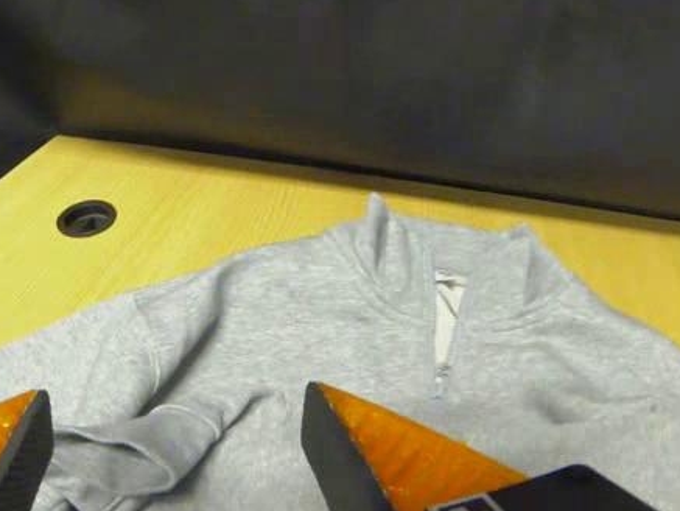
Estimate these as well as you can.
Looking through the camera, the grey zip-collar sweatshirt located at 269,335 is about 0.319m away.
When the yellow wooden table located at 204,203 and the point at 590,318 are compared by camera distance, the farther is the yellow wooden table located at 204,203.
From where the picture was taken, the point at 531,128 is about 0.412m away.
